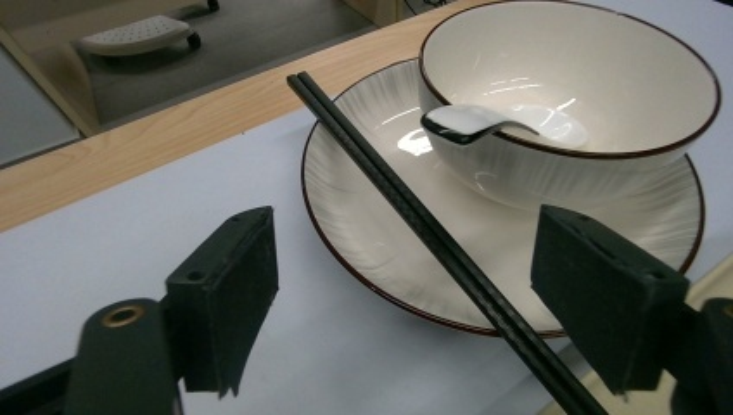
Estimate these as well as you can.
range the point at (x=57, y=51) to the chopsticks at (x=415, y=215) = 158.4 cm
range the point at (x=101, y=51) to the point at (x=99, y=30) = 49.0 cm
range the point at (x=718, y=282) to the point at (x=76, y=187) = 36.4 cm
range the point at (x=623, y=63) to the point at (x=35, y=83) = 132.6 cm
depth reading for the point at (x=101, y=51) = 140.3 cm
